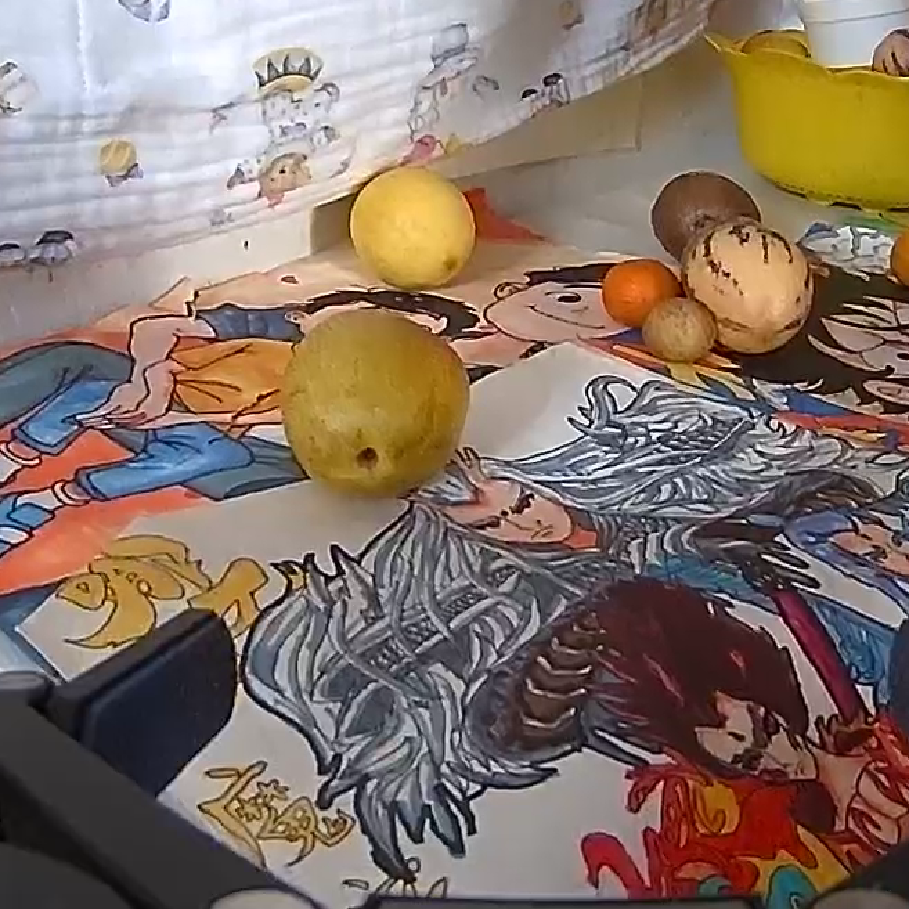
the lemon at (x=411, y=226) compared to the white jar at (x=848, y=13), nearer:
lemon
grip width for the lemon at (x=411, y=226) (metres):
0.06
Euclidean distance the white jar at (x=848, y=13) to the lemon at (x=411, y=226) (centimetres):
34
